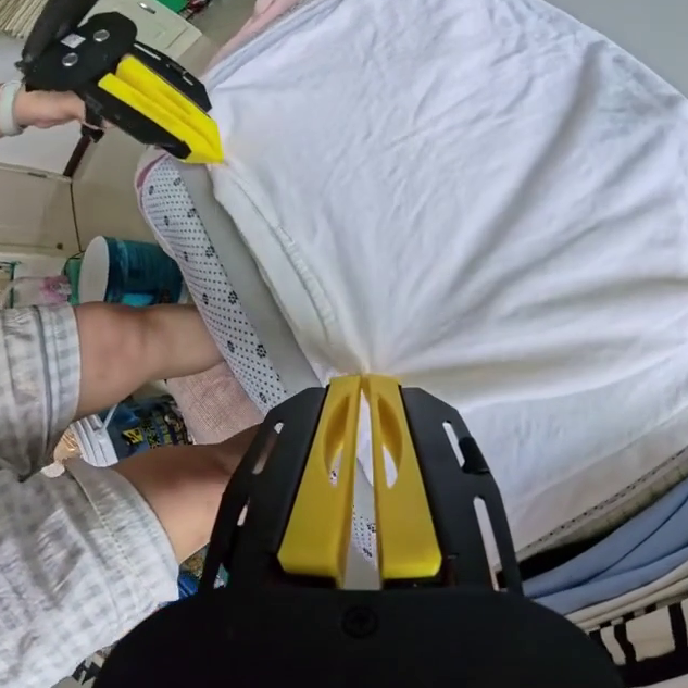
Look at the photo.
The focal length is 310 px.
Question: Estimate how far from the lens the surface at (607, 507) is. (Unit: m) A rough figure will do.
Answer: approximately 0.15 metres

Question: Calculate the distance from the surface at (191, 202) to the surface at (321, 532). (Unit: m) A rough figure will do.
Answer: approximately 0.33 metres

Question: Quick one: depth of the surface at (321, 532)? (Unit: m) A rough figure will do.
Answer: approximately 0.06 metres

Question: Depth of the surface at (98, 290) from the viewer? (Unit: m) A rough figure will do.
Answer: approximately 0.69 metres

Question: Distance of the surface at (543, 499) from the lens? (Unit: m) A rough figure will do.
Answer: approximately 0.17 metres

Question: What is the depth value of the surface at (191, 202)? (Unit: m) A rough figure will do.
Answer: approximately 0.28 metres

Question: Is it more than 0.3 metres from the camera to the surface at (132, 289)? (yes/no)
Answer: yes

